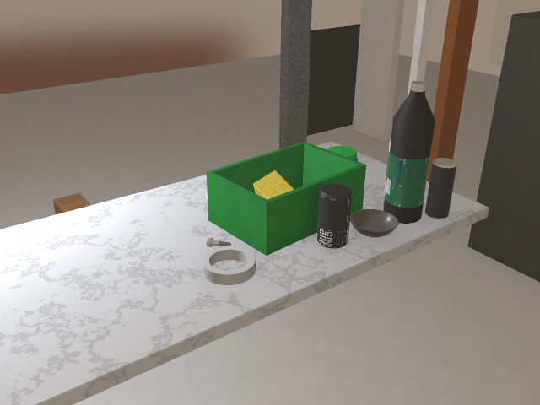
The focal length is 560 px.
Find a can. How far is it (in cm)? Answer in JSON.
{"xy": [334, 215], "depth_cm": 112.6}
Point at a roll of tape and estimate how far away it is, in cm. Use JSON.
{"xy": [231, 274], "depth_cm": 103.3}
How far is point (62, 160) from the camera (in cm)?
355.9
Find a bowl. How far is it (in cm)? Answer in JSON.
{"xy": [374, 222], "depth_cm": 125.5}
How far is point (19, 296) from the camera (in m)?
1.006
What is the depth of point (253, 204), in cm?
111.9
